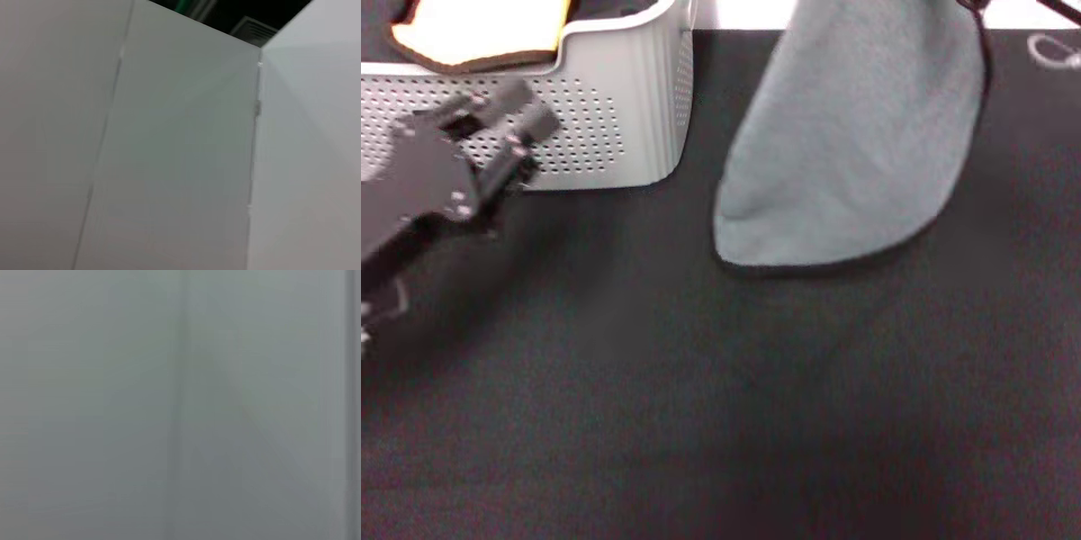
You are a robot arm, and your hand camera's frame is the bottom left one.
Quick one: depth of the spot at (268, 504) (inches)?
Roughly 32.1 inches from the viewpoint.

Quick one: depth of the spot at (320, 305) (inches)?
Roughly 37.9 inches from the viewpoint.

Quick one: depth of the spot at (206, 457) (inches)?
Roughly 29.0 inches from the viewpoint.

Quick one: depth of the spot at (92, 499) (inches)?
Roughly 23.9 inches from the viewpoint.

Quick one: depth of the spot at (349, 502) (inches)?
Roughly 37.7 inches from the viewpoint.

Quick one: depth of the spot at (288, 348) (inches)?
Roughly 34.9 inches from the viewpoint.

